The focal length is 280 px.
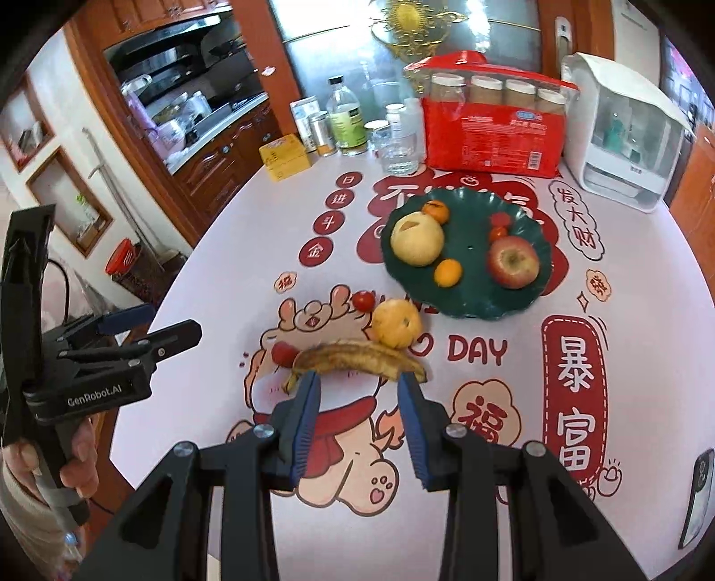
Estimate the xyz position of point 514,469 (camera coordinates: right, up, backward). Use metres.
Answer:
(0.048, -0.050, -0.063)

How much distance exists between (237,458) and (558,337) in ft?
1.123

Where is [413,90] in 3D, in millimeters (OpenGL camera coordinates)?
(126, 500, -473)

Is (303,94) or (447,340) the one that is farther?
(303,94)

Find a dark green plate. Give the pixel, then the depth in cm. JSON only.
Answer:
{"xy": [474, 304], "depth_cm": 30.3}

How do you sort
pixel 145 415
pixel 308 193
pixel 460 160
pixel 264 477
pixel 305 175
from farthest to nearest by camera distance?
1. pixel 305 175
2. pixel 308 193
3. pixel 460 160
4. pixel 145 415
5. pixel 264 477

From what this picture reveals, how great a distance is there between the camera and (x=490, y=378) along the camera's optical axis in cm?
26.4

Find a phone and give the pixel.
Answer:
(697, 492)

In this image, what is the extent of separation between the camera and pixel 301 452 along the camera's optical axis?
0.077 m

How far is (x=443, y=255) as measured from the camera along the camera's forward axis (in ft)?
1.165

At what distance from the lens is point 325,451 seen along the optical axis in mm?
259

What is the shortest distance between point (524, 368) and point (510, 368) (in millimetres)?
19

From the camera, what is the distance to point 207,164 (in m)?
1.187

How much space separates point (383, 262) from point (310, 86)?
554 mm

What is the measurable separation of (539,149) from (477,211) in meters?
0.215

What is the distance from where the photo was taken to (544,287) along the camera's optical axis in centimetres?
27.5

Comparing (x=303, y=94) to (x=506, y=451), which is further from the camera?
(x=303, y=94)

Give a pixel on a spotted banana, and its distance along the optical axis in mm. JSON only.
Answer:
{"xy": [358, 360], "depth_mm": 275}

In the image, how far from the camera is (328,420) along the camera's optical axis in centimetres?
27.7

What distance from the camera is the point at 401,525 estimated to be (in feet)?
0.665
